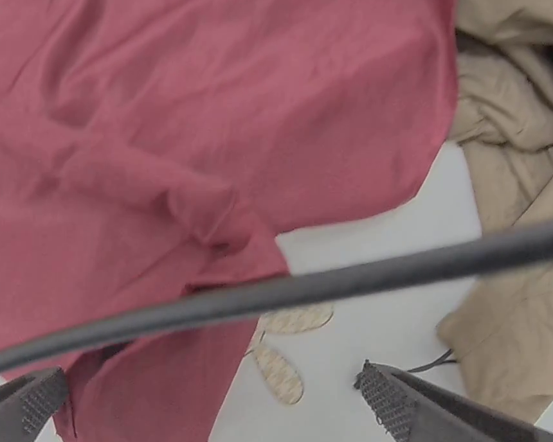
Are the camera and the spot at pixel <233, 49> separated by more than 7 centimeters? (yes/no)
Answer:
Yes
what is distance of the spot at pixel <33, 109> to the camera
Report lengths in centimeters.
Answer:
About 13.7 centimeters
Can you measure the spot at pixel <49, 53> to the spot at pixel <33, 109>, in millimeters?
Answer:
About 39 millimeters
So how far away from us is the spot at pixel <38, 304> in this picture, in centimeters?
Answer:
About 11.3 centimeters
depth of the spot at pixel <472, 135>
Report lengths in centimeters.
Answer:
About 20.2 centimeters
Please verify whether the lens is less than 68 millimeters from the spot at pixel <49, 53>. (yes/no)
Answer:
No
